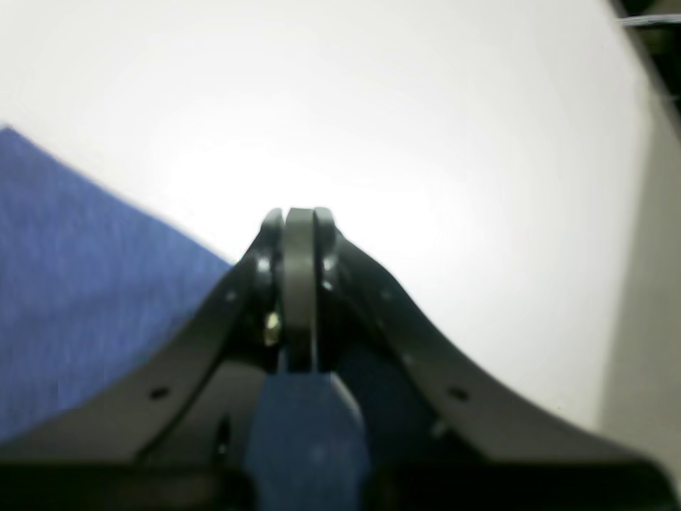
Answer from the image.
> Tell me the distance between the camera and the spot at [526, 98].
About 256 millimeters
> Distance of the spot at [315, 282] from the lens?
About 96 millimeters
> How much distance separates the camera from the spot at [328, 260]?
About 97 millimeters
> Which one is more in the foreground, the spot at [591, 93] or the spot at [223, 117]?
The spot at [223, 117]
